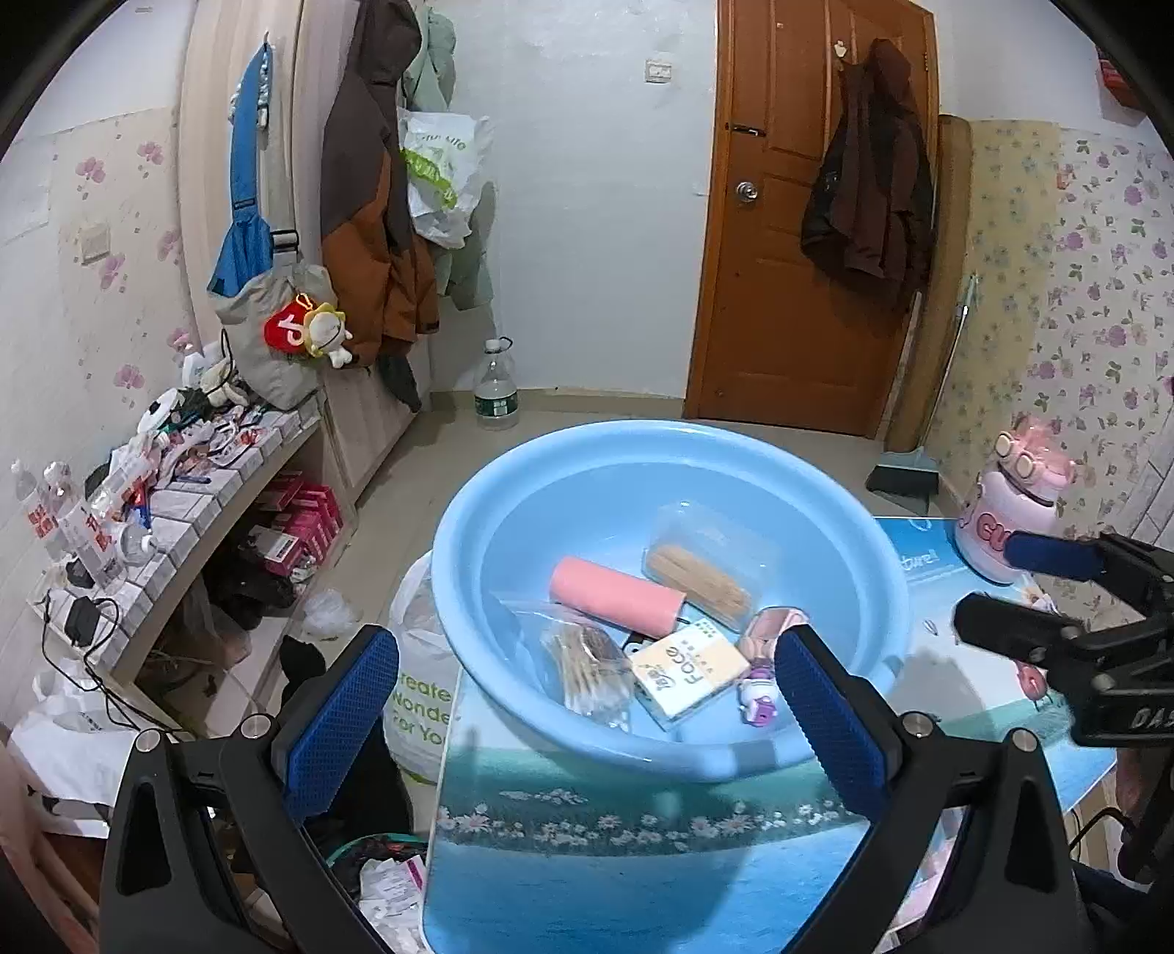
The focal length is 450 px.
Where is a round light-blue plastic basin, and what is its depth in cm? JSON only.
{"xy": [585, 492], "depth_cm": 31.5}
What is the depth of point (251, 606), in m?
0.772
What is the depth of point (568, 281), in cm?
142.4
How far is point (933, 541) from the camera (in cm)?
36.8
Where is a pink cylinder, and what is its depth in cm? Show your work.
Location: (637, 604)
Opposite edges: (551, 576), (677, 618)
Size in pixels = sqrt((677 - 551)^2 + (618 - 576)^2) = 133 px
Physical size ≈ 8.5 cm
Depth = focal length * physical size / size in pixels = 450 * 8.5 / 133 = 28.8 cm
